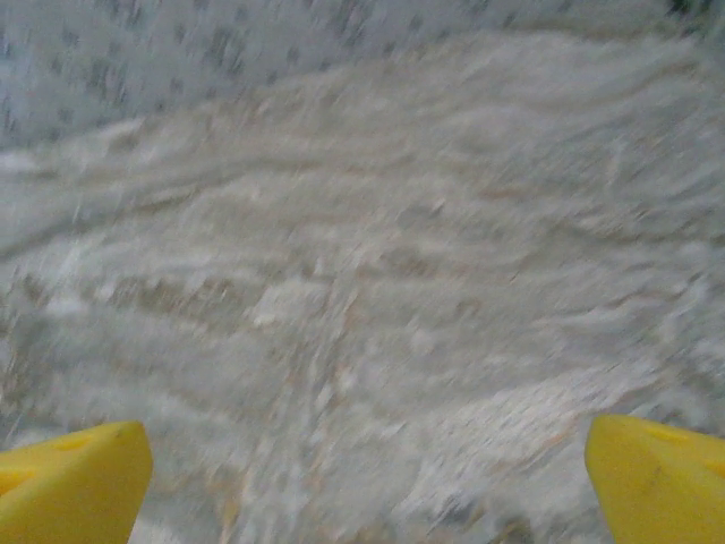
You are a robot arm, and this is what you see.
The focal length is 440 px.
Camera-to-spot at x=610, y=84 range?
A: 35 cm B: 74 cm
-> A: 35 cm
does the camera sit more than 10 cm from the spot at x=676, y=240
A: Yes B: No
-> A: Yes
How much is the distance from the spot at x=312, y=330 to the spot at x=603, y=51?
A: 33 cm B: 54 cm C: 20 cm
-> A: 33 cm
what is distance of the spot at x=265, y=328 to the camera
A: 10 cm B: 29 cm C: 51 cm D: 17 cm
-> B: 29 cm
